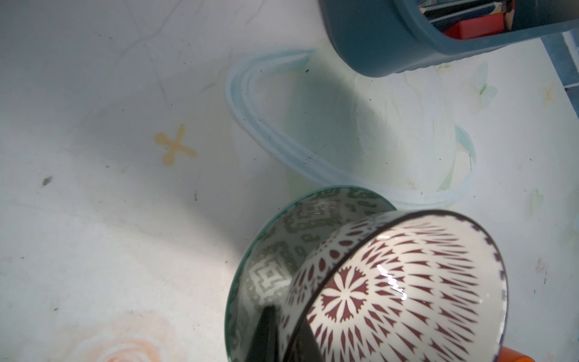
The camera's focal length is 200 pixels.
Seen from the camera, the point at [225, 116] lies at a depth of 13.5 cm.
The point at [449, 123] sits 21.5 cm from the camera.
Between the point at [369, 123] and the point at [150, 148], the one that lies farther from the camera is the point at [369, 123].
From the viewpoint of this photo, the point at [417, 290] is 12.3 cm away.
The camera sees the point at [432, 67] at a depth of 19.7 cm.
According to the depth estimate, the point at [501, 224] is 27.3 cm from the camera.
